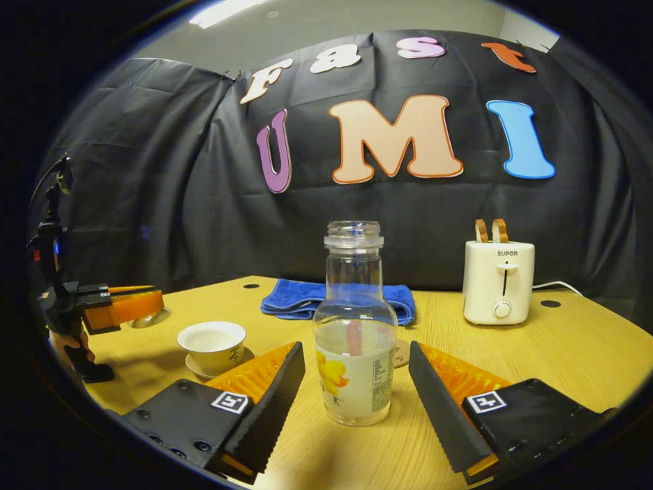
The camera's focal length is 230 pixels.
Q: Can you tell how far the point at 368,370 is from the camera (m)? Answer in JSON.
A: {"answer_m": 0.116}
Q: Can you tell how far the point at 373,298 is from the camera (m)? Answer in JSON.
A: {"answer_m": 0.129}
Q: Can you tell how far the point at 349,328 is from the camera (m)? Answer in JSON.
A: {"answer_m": 0.121}
